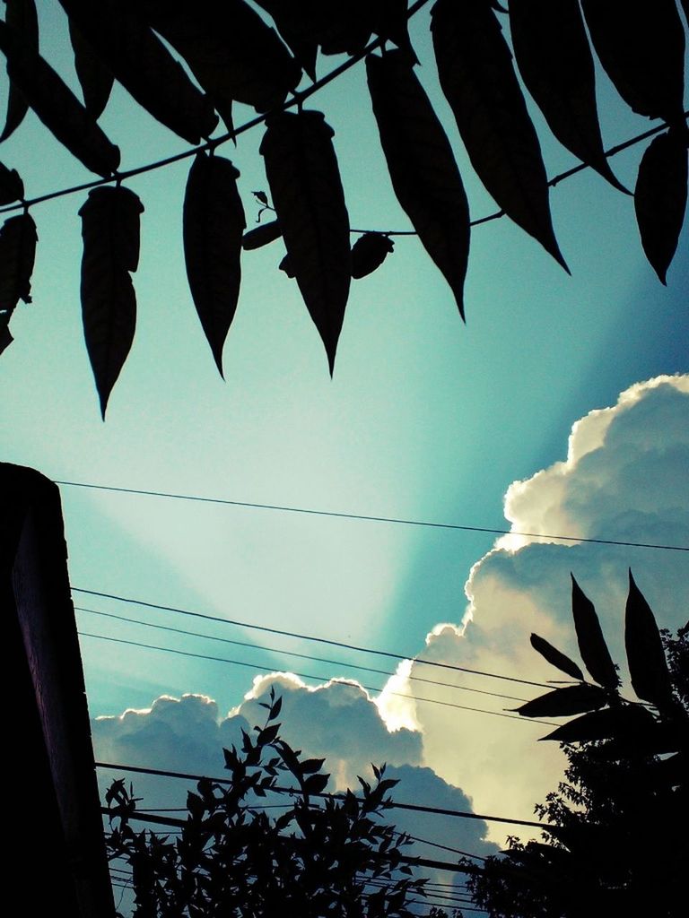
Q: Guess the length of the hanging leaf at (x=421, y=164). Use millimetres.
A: around 110mm
